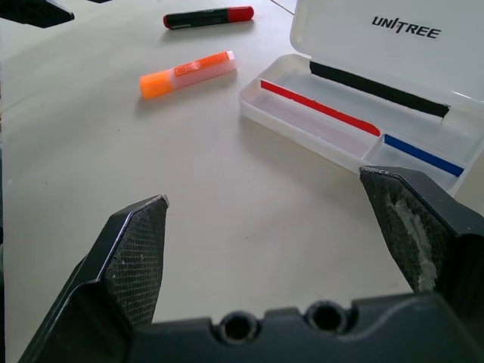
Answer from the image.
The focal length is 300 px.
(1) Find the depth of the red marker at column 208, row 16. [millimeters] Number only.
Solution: 392
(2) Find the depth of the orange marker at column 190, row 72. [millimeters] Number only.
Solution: 325
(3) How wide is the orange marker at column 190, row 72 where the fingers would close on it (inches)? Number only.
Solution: 0.8
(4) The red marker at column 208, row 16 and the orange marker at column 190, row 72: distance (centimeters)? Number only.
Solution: 12.0
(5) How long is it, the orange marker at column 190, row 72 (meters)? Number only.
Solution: 0.109
